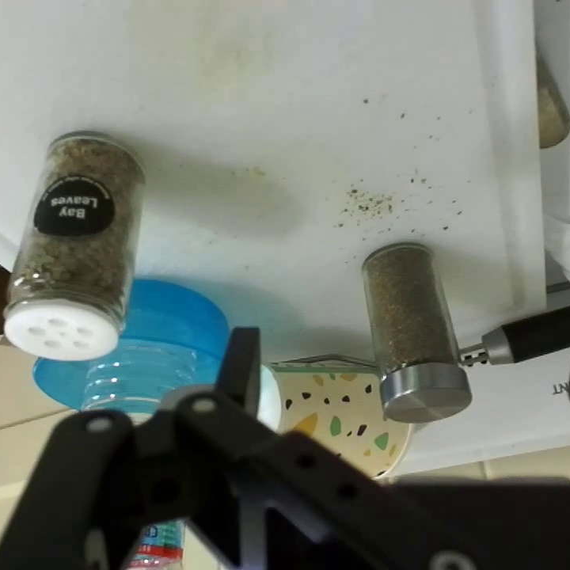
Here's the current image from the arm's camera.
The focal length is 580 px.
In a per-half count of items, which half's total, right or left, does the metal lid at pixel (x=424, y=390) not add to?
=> left
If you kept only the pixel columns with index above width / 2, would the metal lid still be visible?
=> yes
